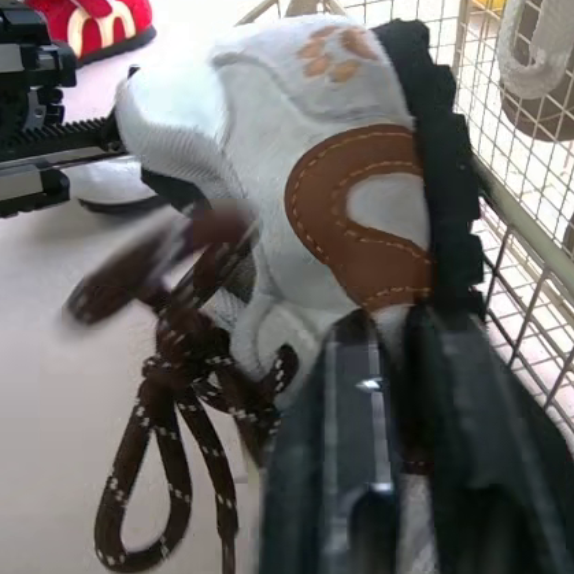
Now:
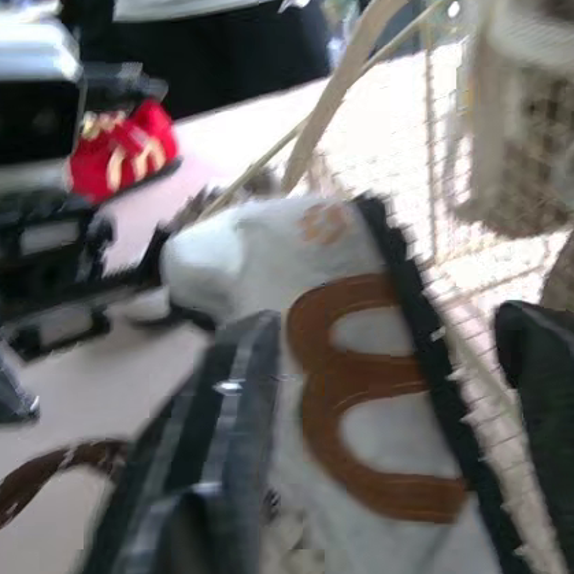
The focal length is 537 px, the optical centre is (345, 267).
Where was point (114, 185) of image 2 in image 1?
[76, 46]
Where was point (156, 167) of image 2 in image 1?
[127, 34]
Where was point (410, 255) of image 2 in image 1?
moved
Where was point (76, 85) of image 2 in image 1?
out of view
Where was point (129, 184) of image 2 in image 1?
[94, 50]
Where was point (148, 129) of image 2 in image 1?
out of view
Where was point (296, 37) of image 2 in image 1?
out of view
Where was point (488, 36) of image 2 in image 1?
out of view
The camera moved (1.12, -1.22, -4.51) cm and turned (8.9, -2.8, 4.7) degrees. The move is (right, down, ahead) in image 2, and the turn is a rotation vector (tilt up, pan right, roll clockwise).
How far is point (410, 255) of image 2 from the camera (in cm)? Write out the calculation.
Match in image 1: it moved, so can't triangulate
Estimated depth ~ 14.9 cm
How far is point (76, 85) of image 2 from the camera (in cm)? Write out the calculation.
Match in image 1: out of view, so can't triangulate
Estimated depth ~ 18.3 cm
